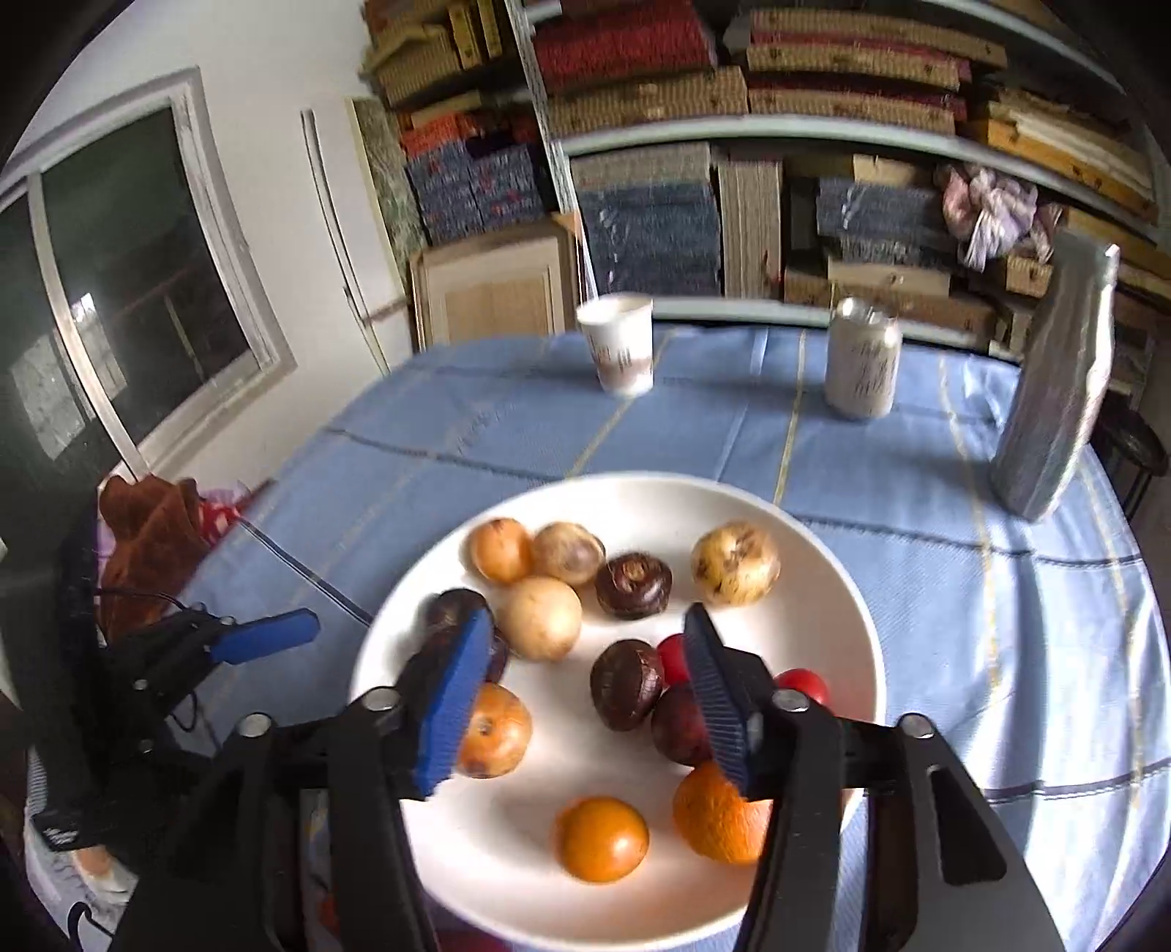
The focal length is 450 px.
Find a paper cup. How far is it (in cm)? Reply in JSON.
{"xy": [615, 322], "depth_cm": 37.7}
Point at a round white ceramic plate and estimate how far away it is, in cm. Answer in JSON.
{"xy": [481, 838], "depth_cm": 15.5}
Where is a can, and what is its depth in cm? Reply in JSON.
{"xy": [863, 335], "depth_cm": 28.6}
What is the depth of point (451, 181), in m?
1.213
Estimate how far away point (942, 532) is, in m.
0.233
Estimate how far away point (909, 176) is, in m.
0.716
